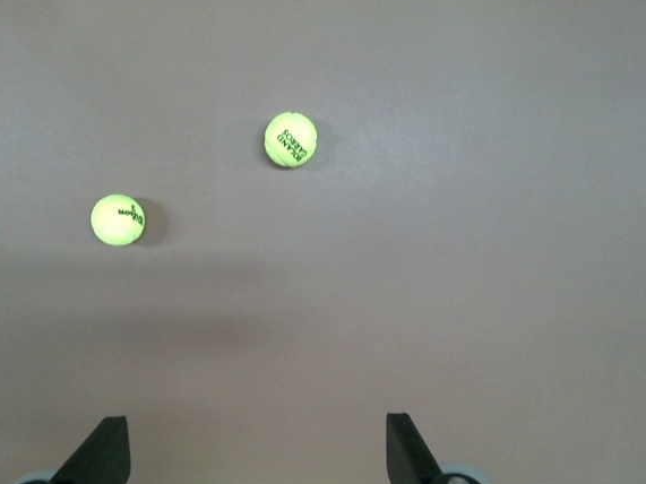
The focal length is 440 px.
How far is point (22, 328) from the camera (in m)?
0.647
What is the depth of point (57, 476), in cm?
11.7
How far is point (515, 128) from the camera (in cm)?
59.7
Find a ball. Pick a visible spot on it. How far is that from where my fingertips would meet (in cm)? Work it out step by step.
Where the fingertips would meet: pixel (257, 422), depth ≈ 16.4 cm
Ball: pixel (290, 136), depth ≈ 55.0 cm
Forward = object depth − fingertip depth = 55.0 − 16.4 = 38.6 cm
Right of the fingertips ≈ 1.5 cm
Down from the fingertips ≈ -21.9 cm
Distance = √(forward² + right² + down²) = √(38.6² + 1.5² + (-21.9)²) = 44.4 cm
